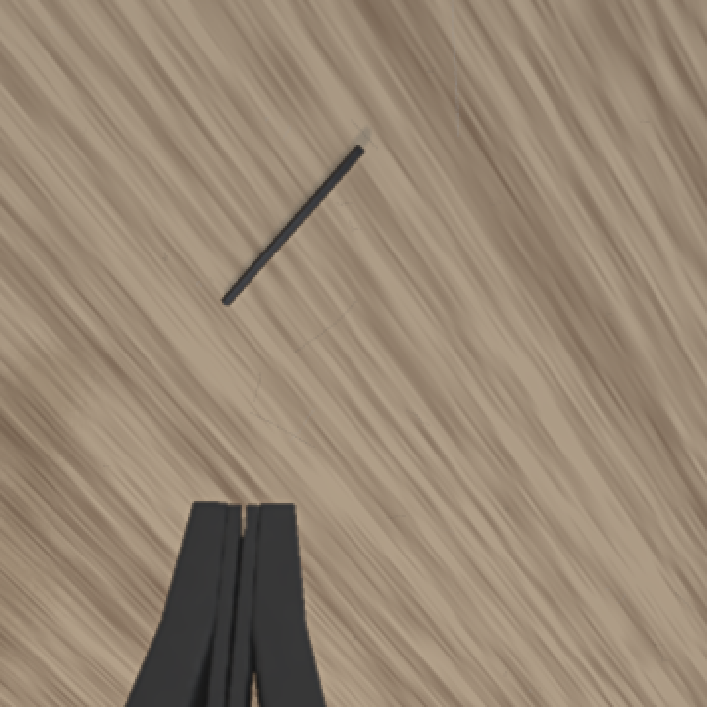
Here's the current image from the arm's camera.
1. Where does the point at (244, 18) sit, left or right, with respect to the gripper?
left
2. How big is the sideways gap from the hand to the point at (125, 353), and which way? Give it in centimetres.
4.9 cm left
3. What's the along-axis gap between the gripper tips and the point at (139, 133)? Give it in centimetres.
15.1 cm
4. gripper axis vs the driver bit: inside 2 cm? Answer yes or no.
no
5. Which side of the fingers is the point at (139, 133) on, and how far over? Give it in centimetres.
3.9 cm left
